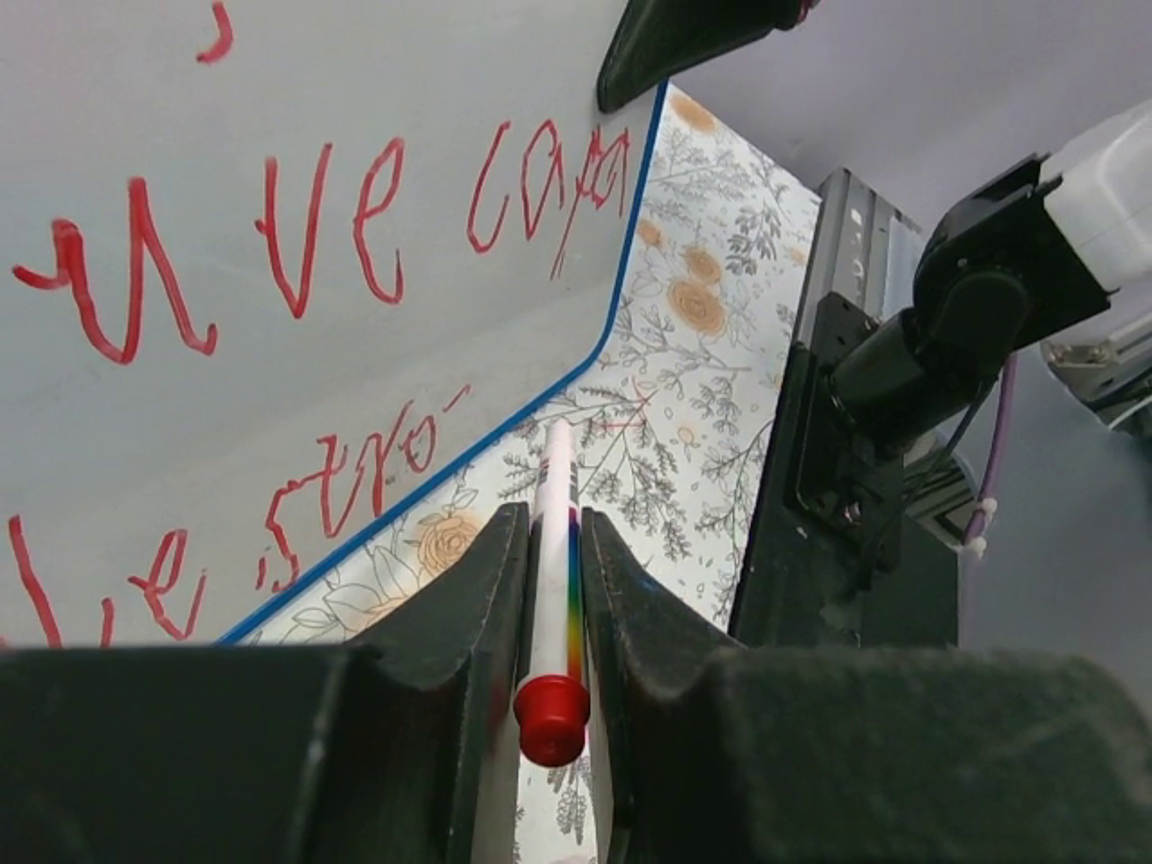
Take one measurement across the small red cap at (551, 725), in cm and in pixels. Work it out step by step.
Actual size ~ 1.1 cm
Edge pixels: (551, 675), (551, 765)
Size in pixels = 765 - 675 = 90 px
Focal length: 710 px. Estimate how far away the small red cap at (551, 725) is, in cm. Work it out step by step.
Depth = focal length * actual size / size in pixels = 710 * 1.1 / 90 = 8.7 cm
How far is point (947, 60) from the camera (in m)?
0.526
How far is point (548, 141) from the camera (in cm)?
21.2
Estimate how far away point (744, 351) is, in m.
0.399
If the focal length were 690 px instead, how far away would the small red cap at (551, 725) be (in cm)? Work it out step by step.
Depth = focal length * actual size / size in pixels = 690 * 1.1 / 90 = 8.4 cm
